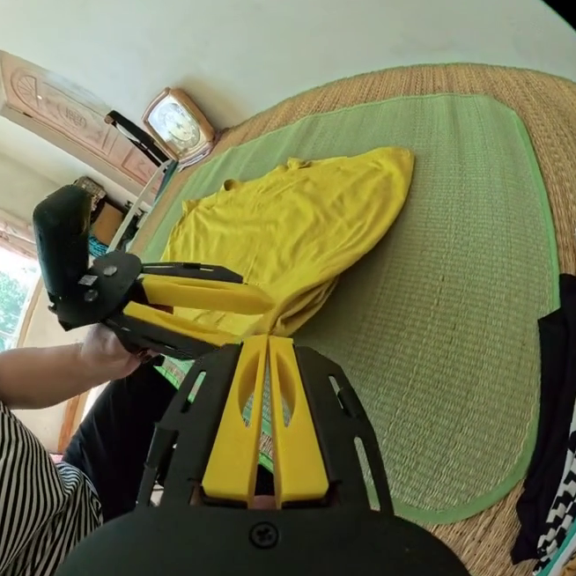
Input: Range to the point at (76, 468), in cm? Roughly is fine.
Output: roughly 28 centimetres
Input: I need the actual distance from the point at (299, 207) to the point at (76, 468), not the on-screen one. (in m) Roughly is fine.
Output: roughly 0.70 metres
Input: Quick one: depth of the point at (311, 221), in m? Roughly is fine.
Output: roughly 0.44 metres
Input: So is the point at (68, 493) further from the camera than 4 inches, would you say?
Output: yes
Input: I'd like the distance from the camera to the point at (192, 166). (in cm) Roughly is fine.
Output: roughly 123 centimetres
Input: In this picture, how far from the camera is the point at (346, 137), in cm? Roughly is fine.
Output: roughly 54 centimetres
